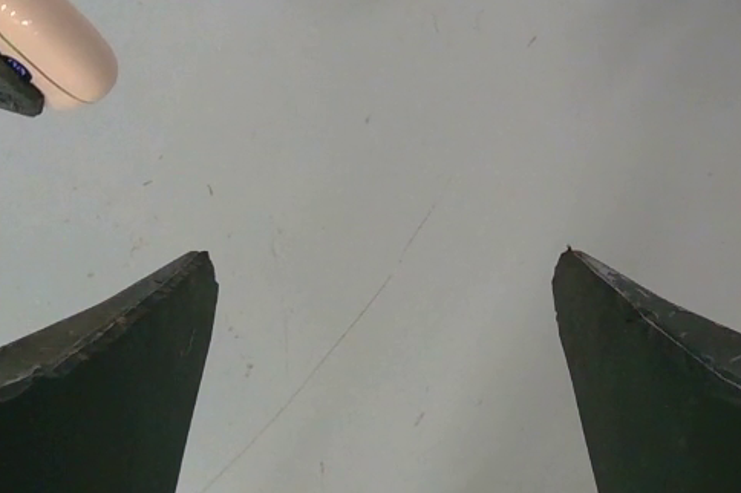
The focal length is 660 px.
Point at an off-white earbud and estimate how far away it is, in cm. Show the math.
Position in the image: (22, 14)
Endpoints: (14, 61), (73, 5)
Apparent span = √((73 − 14)² + (61 − 5)²) = 81 px
True span ≈ 2.7 cm
Depth = focal length × true span / apparent span = 660 × 2.7 / 81 = 22.0 cm
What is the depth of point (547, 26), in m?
0.454
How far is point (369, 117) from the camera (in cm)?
42.5
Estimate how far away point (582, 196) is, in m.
0.434
